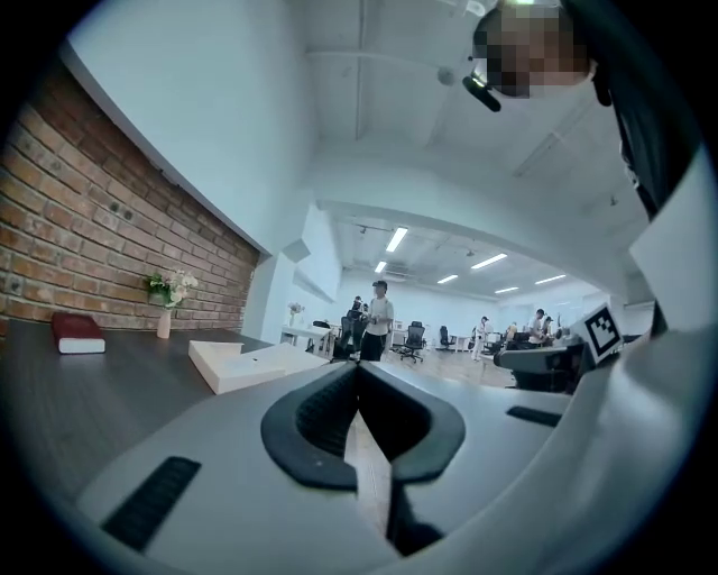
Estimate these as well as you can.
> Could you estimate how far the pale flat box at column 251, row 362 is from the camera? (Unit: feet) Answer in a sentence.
From the viewpoint of this photo, the pale flat box at column 251, row 362 is 2.0 feet away.
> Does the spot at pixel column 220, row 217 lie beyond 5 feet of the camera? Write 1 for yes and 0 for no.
0
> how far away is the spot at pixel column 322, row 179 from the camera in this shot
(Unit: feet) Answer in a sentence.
The depth of the spot at pixel column 322, row 179 is 5.4 feet.
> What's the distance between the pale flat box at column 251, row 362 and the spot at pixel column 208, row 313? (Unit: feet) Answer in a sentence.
The pale flat box at column 251, row 362 and the spot at pixel column 208, row 313 sit about 1.9 feet from each other.
